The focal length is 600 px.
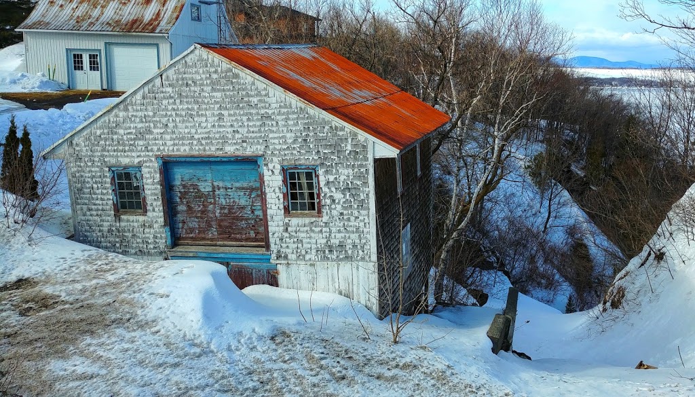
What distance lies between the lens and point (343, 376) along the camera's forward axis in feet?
25.5

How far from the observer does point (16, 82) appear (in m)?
28.3

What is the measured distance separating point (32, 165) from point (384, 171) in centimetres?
988

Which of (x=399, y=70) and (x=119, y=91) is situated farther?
(x=399, y=70)

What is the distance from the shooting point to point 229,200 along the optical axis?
38.2 feet

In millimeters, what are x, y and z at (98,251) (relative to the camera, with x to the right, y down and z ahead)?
(-4944, 1052, 11867)

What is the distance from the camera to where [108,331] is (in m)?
8.66

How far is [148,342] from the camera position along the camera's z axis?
327 inches

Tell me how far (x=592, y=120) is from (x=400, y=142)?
39.2 meters

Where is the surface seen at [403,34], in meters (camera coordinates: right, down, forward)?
(3.71, -10.85, 39.59)

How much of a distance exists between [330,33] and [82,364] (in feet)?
101

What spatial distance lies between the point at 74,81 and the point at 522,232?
24230 millimetres

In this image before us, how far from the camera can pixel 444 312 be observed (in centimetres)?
1591

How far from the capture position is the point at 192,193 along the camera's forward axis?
11766 millimetres

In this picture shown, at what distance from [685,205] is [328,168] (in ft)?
30.8

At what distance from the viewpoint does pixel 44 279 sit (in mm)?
10695

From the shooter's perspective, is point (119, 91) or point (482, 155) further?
point (119, 91)

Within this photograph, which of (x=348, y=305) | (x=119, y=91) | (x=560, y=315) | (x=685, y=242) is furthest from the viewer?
(x=119, y=91)

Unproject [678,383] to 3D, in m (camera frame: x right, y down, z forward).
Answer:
(4.55, 2.54, 8.21)

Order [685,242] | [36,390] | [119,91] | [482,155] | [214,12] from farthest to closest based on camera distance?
1. [214,12]
2. [119,91]
3. [482,155]
4. [685,242]
5. [36,390]

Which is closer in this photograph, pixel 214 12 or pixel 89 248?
pixel 89 248

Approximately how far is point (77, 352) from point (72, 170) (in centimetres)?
503

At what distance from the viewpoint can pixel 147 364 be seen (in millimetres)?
7738
